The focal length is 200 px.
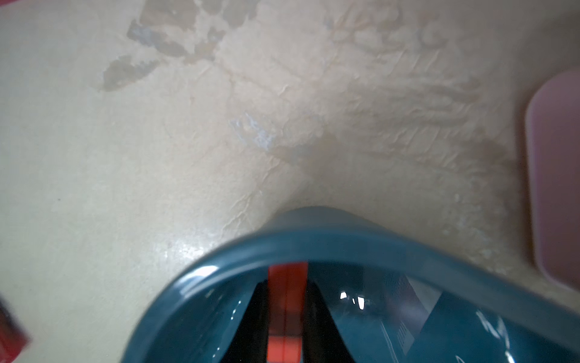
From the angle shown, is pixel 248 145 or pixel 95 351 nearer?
pixel 248 145

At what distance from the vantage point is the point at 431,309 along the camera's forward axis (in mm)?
101

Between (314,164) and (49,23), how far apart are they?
163 mm

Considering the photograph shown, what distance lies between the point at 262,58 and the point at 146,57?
6.3cm

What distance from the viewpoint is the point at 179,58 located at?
0.346ft

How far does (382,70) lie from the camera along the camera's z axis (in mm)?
95

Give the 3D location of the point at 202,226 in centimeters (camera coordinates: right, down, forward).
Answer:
(-4.7, 2.4, 11.4)

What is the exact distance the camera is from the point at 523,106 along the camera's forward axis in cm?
8.9

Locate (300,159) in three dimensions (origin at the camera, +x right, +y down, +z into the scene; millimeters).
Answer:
(7, -9, 104)

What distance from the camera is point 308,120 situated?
10.1 cm

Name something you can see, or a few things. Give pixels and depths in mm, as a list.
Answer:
- red usb flash drive (287, 314): 90 mm

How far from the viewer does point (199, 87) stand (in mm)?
106

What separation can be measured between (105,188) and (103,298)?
66mm

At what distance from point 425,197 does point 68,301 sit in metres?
0.221

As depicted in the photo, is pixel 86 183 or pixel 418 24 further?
pixel 86 183

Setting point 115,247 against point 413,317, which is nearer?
point 413,317

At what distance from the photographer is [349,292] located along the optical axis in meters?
0.105

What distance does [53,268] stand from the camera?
0.426ft
